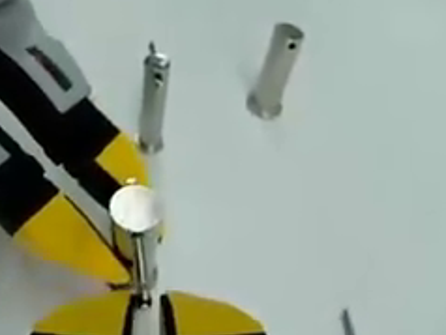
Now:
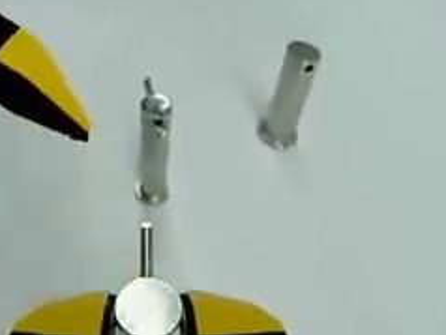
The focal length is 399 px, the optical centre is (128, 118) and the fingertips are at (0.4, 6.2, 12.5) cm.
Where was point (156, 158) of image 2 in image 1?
[154, 109]
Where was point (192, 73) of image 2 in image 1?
[194, 48]
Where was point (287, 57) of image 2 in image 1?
[274, 36]
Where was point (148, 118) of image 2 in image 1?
[150, 73]
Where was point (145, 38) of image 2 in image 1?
[155, 16]
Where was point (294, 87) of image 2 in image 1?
[279, 62]
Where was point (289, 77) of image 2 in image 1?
[275, 54]
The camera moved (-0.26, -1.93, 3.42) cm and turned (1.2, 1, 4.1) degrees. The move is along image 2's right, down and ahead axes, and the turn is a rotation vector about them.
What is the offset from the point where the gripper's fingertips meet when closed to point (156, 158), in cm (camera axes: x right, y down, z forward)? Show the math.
In image 1: (154, 109)
Lens distortion: small
Corrected for the turn = (154, 109) rotated by (-1.2, -1, -4.1) degrees = (147, 116)
Shift in y = 116 - 158 = -42 px
Pixels from centre = 116 - 118 = -2 px
Depth = (focal length × move down - pixels from centre × move ahead) / shift = (399 × (-1.93) - (-2) × 3.42) / (-42) = (-770.07 - (-6.84)) / (-42) = -763.23 / (-42) = 18.2 cm
Right of the camera = (x - centre x) × depth / focal length = (156 - 128) × 18.2 / 399 = 1.3 cm
Down from the camera = (y - centre y) × depth / focal length = (158 - 118) × 18.2 / 399 = 1.8 cm
From the fingertips = (right, down, depth) - fingertips = (1.3, 1.8, 18.2) - (0.4, 6.2, 12.5) = (0.9, -4.4, 5.7) cm
Between the fingers? no
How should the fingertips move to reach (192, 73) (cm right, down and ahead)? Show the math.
In image 1: (194, 48)
Lens distortion: too large to triangulate
Depth by eye ≈ 28.2 cm
Right of the camera = (x - centre x) × depth / focal length = (192 - 128) × 28.2 / 399 = 4.5 cm
Down from the camera = (y - centre y) × depth / focal length = (73 - 118) × 28.2 / 399 = -3.2 cm
From the fingertips = (right, down, depth) - fingertips = (4.5, -3.2, 28.2) - (0.4, 6.2, 12.5) = (4.1, -9.4, 15.7) cm
Between the fingers? no
